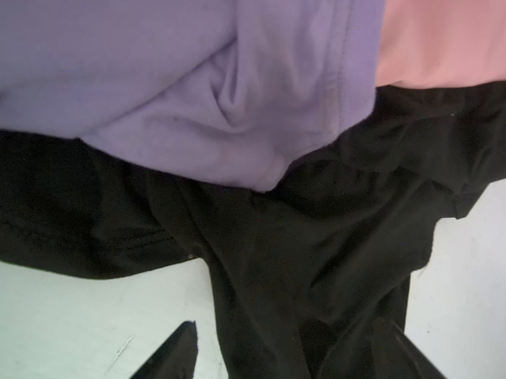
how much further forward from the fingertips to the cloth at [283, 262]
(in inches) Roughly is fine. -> about 2 in
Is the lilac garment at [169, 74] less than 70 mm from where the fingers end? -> no
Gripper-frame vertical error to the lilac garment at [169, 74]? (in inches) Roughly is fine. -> up: 3 in
